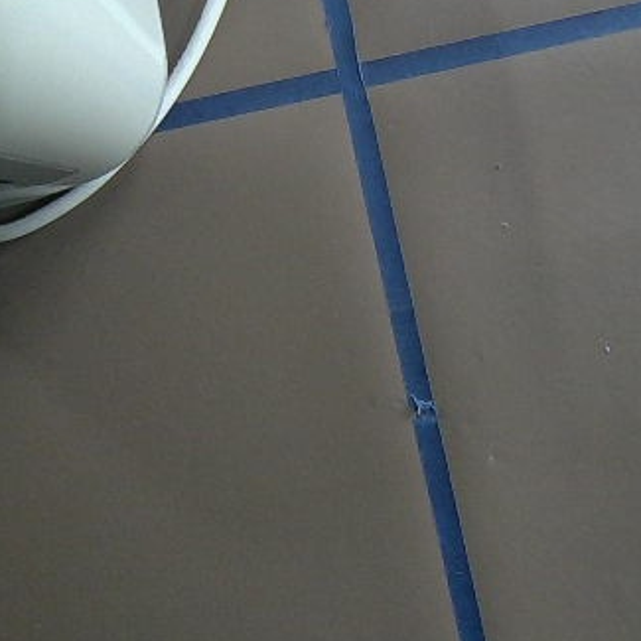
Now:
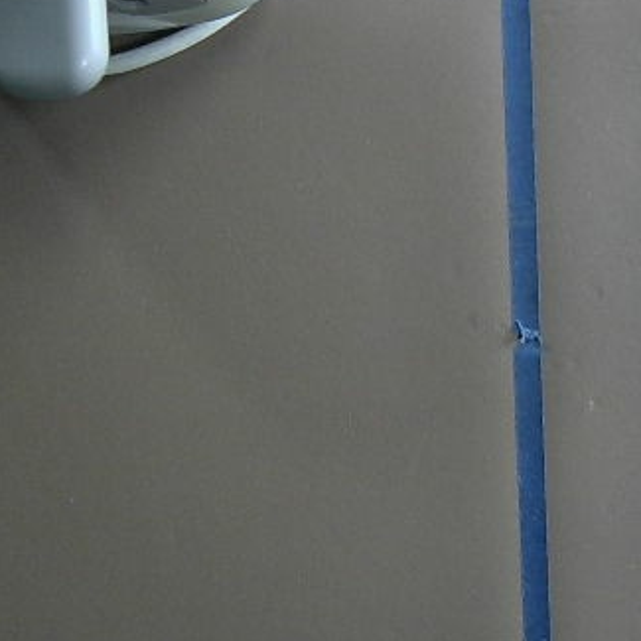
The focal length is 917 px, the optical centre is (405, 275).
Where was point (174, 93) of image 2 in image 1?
[74, 245]
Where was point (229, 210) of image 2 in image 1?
[139, 339]
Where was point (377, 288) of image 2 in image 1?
[282, 387]
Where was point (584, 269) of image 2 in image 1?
[463, 339]
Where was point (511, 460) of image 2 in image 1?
[429, 523]
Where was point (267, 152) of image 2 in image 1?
[164, 283]
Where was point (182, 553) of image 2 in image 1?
out of view
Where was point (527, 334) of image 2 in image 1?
[422, 405]
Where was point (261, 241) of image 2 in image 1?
[171, 363]
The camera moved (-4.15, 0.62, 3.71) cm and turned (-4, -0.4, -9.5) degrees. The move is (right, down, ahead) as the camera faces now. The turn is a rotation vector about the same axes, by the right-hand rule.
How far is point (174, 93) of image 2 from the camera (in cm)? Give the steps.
Match in image 1: (74, 245)
Lens distortion: small
With the camera's turn undone = (74, 245) rotated by (4, 0.4, 9.5) degrees = (94, 127)
Shift in x = 94 − 174 = -80 px
Pixels from centre = 94 − 405 = -311 px
Depth = (focal length × move right − pixels from centre × move ahead) ÷ shift = (917 × (-4.15) − (-311) × 3.71) ÷ (-80) = (-3805.55 − (-1153.81)) ÷ (-80) = -2651.74 ÷ (-80) = 33.1 cm
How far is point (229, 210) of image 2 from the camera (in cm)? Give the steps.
Match in image 1: (139, 339)
Lens distortion: small
With the camera's turn undone = (139, 339) rotated by (4, 0.4, 9.5) degrees = (144, 231)
Shift in x = 144 − 229 = -85 px
Pixels from centre = 144 − 405 = -261 px
Depth = (focal length × move right − pixels from centre × move ahead) ÷ shift = (917 × (-4.15) − (-261) × 3.71) ÷ (-85) = (-3805.55 − (-968.31)) ÷ (-85) = -2837.24 ÷ (-85) = 33.4 cm
